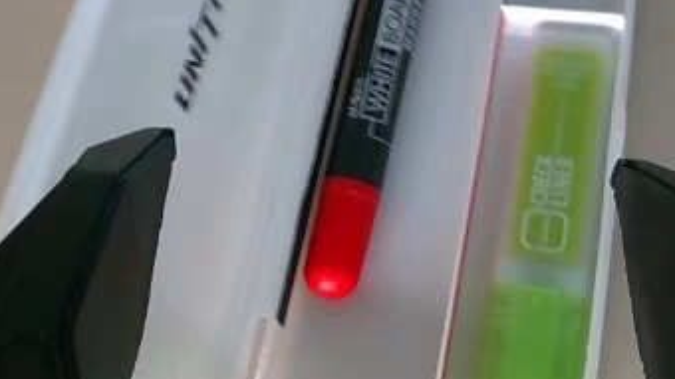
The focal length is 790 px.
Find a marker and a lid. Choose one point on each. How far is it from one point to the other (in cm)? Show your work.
Marker: at (388, 28), depth ≈ 24.3 cm
Lid: at (207, 24), depth ≈ 20.6 cm
Gap across the image ≈ 5.0 cm
Depth gap = 24.3 - 20.6 = 3.7 cm
Distance = √(gap across the image² + depth gap²) = √(5.0² + 3.7²) = 6.2 cm
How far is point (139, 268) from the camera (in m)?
0.106
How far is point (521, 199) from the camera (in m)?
0.218
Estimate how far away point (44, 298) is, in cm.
8.0
